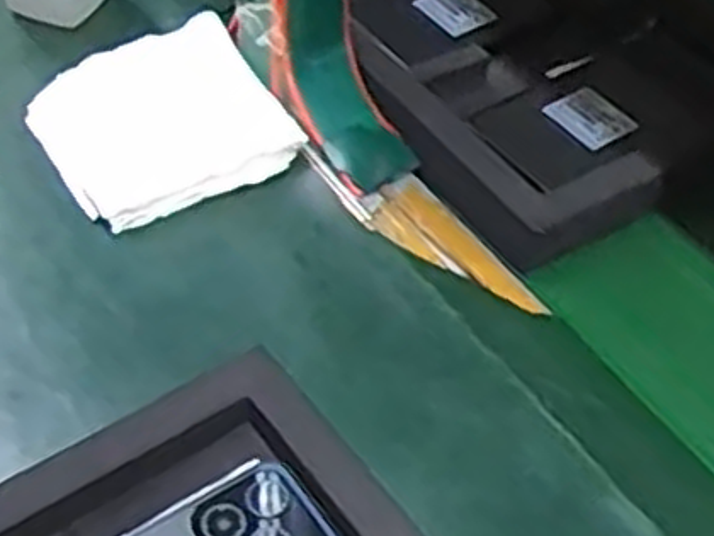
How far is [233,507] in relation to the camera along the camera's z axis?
1.431 ft

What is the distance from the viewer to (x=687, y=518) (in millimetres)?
478

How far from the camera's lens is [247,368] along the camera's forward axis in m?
0.465

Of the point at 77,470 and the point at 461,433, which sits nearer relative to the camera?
the point at 77,470

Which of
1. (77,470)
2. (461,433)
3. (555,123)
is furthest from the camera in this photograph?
(555,123)

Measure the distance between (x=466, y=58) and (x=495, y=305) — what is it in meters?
0.169

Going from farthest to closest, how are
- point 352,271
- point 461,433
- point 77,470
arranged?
point 352,271 > point 461,433 > point 77,470

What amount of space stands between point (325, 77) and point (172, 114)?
84mm

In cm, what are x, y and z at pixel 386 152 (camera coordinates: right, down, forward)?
(1.6, -6.2, 60.2)

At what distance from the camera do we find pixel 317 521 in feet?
1.430

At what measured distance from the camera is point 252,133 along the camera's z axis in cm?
58.9

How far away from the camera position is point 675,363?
0.540m

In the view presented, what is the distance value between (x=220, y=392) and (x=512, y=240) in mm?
182

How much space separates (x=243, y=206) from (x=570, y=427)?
0.652ft

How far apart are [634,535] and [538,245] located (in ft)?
0.522

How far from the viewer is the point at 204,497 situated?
44.4 centimetres

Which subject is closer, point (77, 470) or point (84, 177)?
point (77, 470)

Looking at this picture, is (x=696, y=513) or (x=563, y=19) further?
(x=563, y=19)

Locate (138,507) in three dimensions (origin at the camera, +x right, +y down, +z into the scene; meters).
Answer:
(-0.089, 0.098, 0.449)

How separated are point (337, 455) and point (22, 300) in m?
0.175

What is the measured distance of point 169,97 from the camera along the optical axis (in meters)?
0.593

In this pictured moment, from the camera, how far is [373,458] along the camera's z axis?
495 mm

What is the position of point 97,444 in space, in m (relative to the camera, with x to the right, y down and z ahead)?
(-0.105, 0.071, 0.444)
